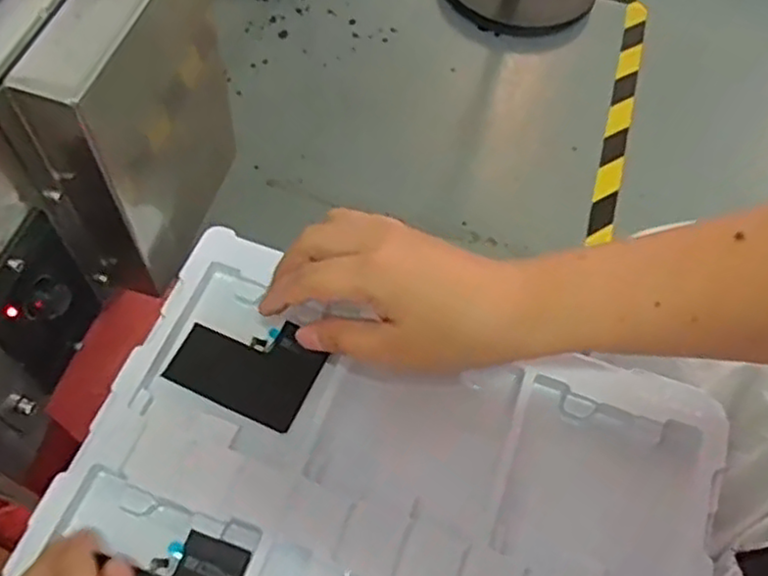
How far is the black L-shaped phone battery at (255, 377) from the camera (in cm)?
38.7
